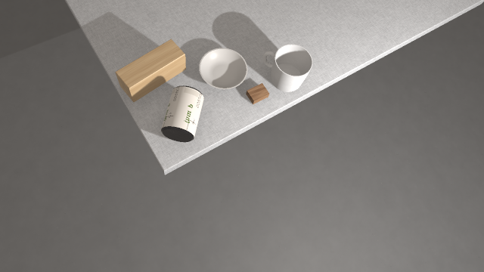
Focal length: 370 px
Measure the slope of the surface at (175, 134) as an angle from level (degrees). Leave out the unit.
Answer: 90
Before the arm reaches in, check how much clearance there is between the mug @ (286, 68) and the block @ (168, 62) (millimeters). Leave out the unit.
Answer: 189
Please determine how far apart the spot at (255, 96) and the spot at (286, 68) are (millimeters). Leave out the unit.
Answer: 128
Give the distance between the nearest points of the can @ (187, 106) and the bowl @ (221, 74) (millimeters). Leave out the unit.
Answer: 40
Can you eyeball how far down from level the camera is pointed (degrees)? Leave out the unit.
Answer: 66
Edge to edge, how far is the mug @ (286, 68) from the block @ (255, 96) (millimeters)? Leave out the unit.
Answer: 29
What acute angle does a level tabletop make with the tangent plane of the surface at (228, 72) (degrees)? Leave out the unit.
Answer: 0
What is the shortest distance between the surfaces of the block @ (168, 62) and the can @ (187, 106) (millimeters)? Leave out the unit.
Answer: 48
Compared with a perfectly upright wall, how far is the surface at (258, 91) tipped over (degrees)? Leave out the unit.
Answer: 90
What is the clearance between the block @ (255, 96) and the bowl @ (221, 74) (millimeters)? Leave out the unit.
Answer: 22
